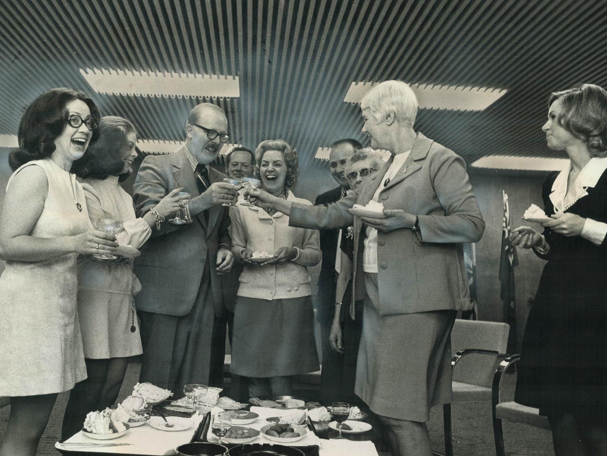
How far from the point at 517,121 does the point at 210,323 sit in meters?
2.30

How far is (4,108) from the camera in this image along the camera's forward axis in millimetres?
3018

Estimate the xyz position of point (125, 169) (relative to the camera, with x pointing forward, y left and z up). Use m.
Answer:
(2.80, 1.00, 0.33)

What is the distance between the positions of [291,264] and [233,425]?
142 cm

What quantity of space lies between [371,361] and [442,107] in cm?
170

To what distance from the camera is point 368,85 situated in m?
3.23

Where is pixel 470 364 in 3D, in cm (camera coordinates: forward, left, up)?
(369, -122, -100)

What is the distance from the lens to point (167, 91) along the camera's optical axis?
128 inches

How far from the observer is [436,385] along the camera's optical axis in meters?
2.24

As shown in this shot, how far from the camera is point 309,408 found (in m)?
2.03

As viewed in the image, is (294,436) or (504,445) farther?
(504,445)

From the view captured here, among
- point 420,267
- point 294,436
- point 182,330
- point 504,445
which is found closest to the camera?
point 294,436

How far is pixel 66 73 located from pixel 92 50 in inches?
8.5

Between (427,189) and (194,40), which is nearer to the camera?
(427,189)

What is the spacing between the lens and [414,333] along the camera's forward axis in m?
2.19

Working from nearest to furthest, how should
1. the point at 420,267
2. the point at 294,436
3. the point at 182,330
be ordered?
the point at 294,436
the point at 420,267
the point at 182,330

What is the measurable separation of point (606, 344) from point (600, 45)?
186 cm

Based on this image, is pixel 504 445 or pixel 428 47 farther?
pixel 504 445

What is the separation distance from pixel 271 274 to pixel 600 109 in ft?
6.22

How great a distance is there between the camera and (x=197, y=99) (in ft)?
10.7

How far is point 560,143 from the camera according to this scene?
2.31 m

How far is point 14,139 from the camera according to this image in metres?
3.04

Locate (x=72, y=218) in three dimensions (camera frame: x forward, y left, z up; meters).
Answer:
(2.14, 0.99, 0.04)
